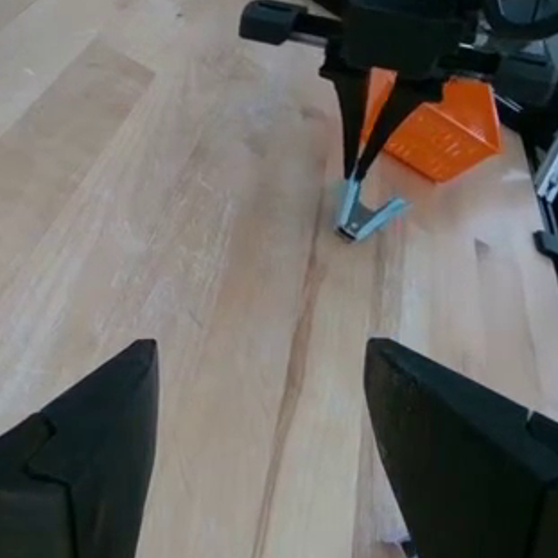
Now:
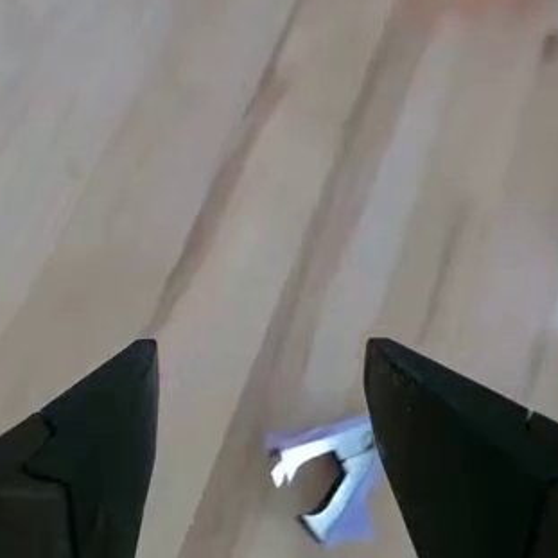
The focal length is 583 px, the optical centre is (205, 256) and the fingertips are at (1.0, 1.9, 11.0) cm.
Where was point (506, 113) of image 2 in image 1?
[468, 293]
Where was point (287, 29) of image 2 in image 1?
[316, 231]
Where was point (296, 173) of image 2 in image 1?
[348, 330]
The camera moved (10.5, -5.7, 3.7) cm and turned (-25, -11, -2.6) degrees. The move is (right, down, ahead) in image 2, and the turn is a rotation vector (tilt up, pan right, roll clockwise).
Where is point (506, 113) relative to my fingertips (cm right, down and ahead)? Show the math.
Same point in image 1: (468, 293)
Lens distortion: small
Without the rotation = (468, 293) rotated by (25, 11, 2.6) degrees = (649, 33)
Disparity in x = 649 - 506 = 143 px
Pixels from centre = 649 - 205 = 444 px
Depth = (focal length * move right - pixels from centre * move ahead) / disparity = (583 * 10.5 - 444 * 3.7) / 143 = (6121.5 - 1642.8) / 143 = 4478.7 / 143 = 31.3 cm
Right of the camera ~ 16.3 cm
Down from the camera ~ -7.8 cm
Offset = (right, down, depth) - fingertips = (16.3, -7.8, 31.3) - (1.0, 1.9, 11.0) = (15.3, -9.7, 20.3) cm
Between the fingers? no
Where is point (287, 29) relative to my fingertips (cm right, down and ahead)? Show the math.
Same point in image 1: (316, 231)
Lens distortion: small
Without the rotation = (316, 231) rotated by (25, 11, 2.6) degrees = (471, -49)
Disparity in x = 471 - 287 = 184 px
Pixels from centre = 471 - 205 = 266 px
Depth = (focal length * move right - pixels from centre * move ahead) / disparity = (583 * 10.5 - 266 * 3.7) / 184 = (6121.5 - 984.2) / 184 = 5137.3 / 184 = 27.9 cm
Right of the camera = (x - centre x) * depth / focal length = (287 - 205) * 27.9 / 583 = 3.9 cm
Down from the camera = (y - centre y) * depth / focal length = (29 - 256) * 27.9 / 583 = -10.9 cm
Offset = (right, down, depth) - fingertips = (3.9, -10.9, 27.9) - (1.0, 1.9, 11.0) = (2.9, -12.8, 16.9) cm
Between the fingers? no
